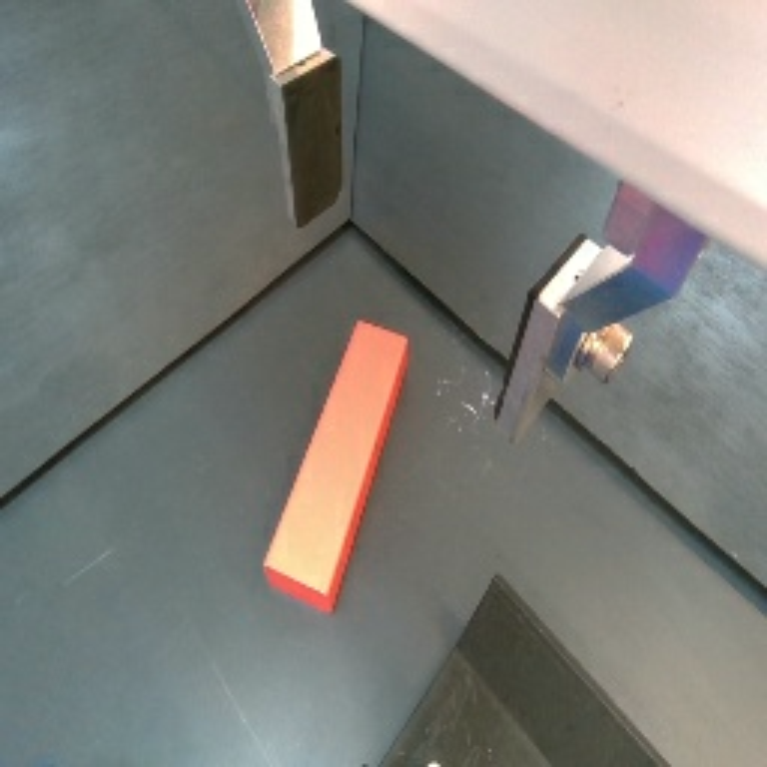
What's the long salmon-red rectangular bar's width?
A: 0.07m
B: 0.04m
B: 0.04m
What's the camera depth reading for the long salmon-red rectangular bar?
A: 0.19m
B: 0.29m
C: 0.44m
B: 0.29m
